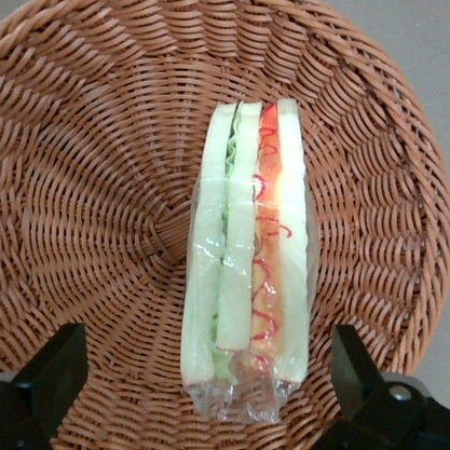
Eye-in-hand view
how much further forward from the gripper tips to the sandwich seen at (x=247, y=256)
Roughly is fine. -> Around 7mm forward.
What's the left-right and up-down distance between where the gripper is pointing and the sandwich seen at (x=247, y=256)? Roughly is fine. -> Translate 14mm right and 28mm up.
